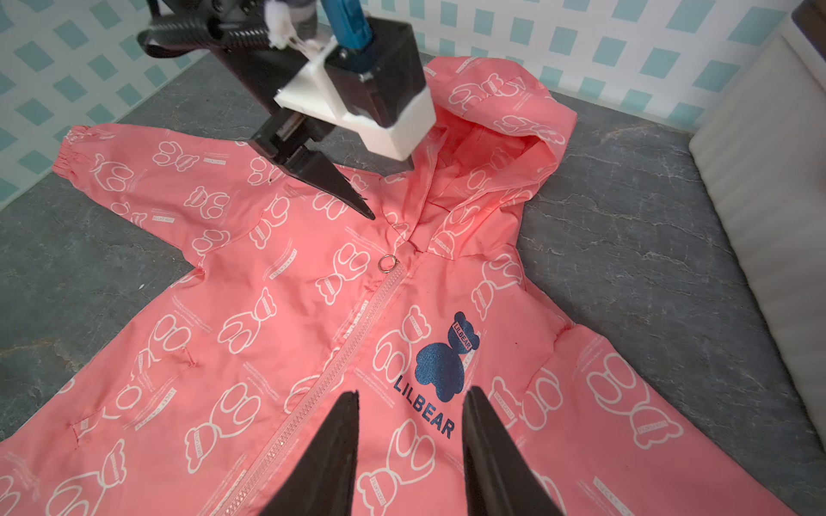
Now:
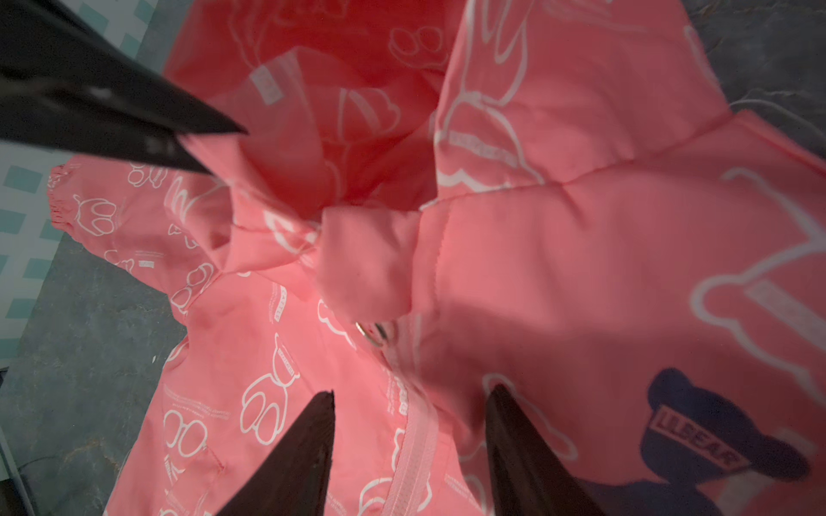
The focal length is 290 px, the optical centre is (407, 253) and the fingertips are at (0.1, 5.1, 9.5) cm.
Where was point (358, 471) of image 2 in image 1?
[298, 371]
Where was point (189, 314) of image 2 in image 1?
[208, 257]
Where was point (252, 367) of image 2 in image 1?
[241, 304]
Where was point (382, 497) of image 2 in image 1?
[309, 386]
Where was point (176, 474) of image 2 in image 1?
[151, 362]
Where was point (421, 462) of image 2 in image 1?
[345, 362]
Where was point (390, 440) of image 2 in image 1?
[328, 354]
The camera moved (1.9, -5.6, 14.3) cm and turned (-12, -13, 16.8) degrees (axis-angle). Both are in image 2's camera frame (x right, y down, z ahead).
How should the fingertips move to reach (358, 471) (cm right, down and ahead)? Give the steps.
In image 1: (298, 371)
Lens distortion: small
Without the rotation = (298, 371) rotated by (12, 13, -16.8) degrees = (398, 316)
Disparity in y = 316 - 471 = -155 px
Pixels from centre = 316 - 253 = 63 px
Depth = (focal length * move down - pixels from centre * move ahead) / disparity = (290 * (-5.6) - 63 * 14.3) / (-155) = (-1624 - 900.9) / (-155) = -2524.9 / (-155) = 16.3 cm
Right of the camera ≈ -2.7 cm
Down from the camera ≈ 11.4 cm
Offset = (right, down, depth) - fingertips = (-2.7, 11.4, 16.3) - (0.1, 5.1, 9.5) = (-2.8, 6.3, 6.8) cm
Would closing now pinch that exact spot? no
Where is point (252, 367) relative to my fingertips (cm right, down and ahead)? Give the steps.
In image 1: (241, 304)
Lens distortion: small
Without the rotation = (241, 304) rotated by (12, 13, -16.8) degrees = (332, 273)
Disparity in y = 273 - 367 = -94 px
Pixels from centre = 273 - 253 = 20 px
Depth = (focal length * move down - pixels from centre * move ahead) / disparity = (290 * (-5.6) - 20 * 14.3) / (-94) = (-1624 - 286) / (-94) = -1910 / (-94) = 20.3 cm
Right of the camera ≈ -10.8 cm
Down from the camera ≈ 7.5 cm
Offset = (right, down, depth) - fingertips = (-10.8, 7.5, 20.3) - (0.1, 5.1, 9.5) = (-10.9, 2.4, 10.8) cm
Would closing now pinch that exact spot? no
